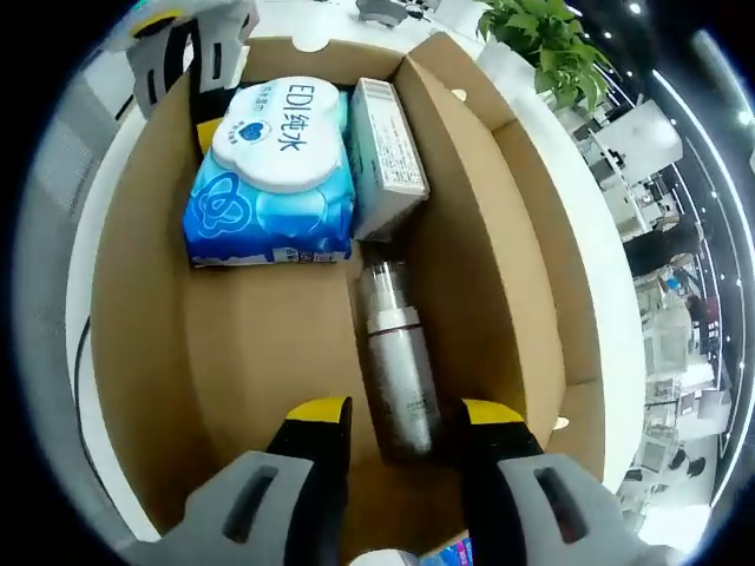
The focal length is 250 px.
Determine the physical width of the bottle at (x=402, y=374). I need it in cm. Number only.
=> 3.1
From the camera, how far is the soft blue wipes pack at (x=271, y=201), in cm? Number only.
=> 10.0
